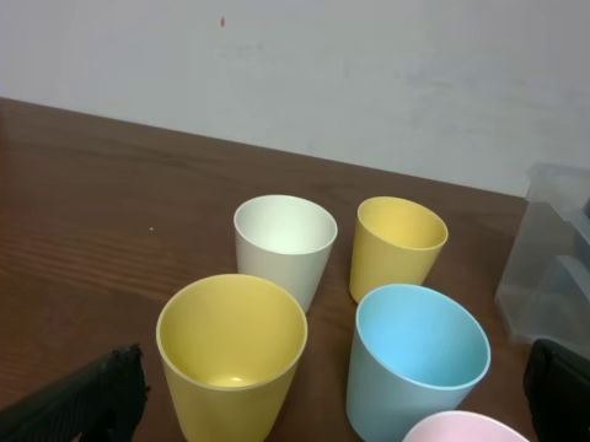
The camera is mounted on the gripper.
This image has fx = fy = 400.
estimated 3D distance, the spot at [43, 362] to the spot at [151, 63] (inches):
17.0
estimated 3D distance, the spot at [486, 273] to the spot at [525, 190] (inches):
9.1
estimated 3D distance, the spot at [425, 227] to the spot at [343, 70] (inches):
11.2
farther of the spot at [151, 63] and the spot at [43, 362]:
spot at [151, 63]
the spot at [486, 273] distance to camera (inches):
16.2
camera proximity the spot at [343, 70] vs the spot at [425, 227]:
spot at [425, 227]
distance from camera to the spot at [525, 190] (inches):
22.3
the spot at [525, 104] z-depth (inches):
19.8
